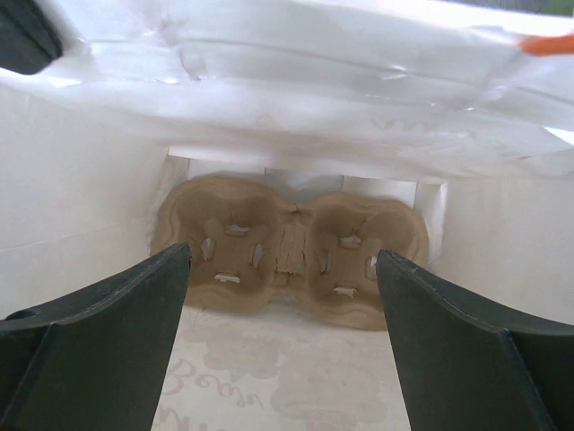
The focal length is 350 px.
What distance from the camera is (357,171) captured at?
264mm

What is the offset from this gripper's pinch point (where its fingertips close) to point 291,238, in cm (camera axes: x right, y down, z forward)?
(0.5, 0.0, 11.6)

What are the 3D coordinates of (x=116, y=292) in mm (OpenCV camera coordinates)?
(-45, 20, 92)

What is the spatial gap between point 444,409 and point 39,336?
0.091 meters

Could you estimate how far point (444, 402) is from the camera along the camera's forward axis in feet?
0.284

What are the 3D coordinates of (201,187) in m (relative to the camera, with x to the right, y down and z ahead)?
(-0.067, -0.021, 0.270)

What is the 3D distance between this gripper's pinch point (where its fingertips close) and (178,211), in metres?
0.144

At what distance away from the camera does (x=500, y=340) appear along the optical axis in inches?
2.52

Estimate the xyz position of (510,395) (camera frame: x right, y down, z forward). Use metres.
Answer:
(0.041, 0.033, 0.063)

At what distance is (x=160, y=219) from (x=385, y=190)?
0.605 ft

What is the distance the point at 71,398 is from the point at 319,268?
21.0 centimetres

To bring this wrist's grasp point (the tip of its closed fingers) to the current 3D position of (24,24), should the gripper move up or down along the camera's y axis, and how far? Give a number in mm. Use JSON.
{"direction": "up", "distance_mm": 56}

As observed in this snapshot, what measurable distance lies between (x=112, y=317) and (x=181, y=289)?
0.056 meters

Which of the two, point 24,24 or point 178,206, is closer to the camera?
point 24,24

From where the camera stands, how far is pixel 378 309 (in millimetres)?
248

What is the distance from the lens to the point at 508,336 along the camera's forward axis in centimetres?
6.2

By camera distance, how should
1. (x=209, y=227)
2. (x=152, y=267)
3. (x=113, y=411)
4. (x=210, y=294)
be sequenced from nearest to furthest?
(x=113, y=411) < (x=152, y=267) < (x=210, y=294) < (x=209, y=227)

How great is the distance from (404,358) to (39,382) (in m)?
0.100

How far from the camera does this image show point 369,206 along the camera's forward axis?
259 millimetres

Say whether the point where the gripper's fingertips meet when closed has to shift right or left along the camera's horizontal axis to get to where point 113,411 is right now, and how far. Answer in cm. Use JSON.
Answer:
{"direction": "left", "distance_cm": 4.1}

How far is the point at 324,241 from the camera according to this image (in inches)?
10.64

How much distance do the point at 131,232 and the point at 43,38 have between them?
0.181 metres

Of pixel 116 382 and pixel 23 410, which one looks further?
pixel 116 382

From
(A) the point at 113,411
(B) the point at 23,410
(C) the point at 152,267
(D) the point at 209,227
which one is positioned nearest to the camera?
(B) the point at 23,410

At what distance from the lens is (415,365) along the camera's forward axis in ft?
0.345

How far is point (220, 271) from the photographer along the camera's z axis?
0.885ft

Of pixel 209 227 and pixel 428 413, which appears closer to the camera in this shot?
pixel 428 413
